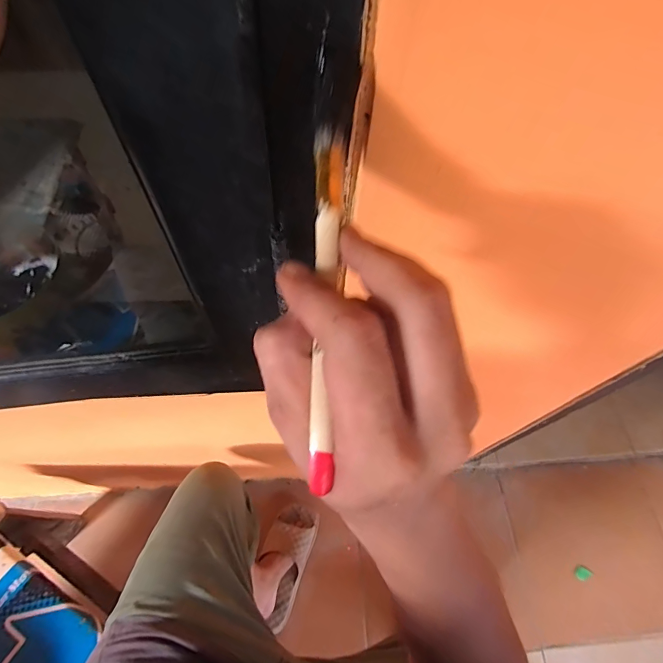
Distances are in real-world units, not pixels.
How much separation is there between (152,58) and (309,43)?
58mm

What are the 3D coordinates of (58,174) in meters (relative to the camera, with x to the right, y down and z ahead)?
(-0.648, -0.372, 0.917)

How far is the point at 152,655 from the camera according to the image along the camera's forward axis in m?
0.447

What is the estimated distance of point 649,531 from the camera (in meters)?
1.011

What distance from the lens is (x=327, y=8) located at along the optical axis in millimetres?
136

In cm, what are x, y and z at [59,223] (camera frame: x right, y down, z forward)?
(-62.4, -24.8, 88.7)

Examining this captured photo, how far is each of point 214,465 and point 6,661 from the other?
0.353 m

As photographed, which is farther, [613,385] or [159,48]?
[613,385]

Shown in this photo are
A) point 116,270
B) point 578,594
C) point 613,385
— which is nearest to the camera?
point 613,385

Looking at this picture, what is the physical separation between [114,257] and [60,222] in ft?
0.735

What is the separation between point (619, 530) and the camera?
1008 millimetres

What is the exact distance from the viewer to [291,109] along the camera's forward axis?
16.2cm

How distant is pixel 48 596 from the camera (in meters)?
0.564

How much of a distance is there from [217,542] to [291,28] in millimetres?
594

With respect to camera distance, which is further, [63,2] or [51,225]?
[51,225]

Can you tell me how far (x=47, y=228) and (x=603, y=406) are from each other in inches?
59.95

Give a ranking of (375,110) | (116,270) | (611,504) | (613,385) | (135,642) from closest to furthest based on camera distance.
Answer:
(375,110), (135,642), (613,385), (116,270), (611,504)

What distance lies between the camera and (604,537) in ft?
3.269

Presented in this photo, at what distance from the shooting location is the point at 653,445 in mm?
1111

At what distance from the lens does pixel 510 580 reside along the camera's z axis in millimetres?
925

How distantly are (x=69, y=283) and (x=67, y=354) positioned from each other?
20.23 inches

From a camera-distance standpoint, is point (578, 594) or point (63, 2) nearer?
point (63, 2)

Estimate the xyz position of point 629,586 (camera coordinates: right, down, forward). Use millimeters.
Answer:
(727, 623, 945)
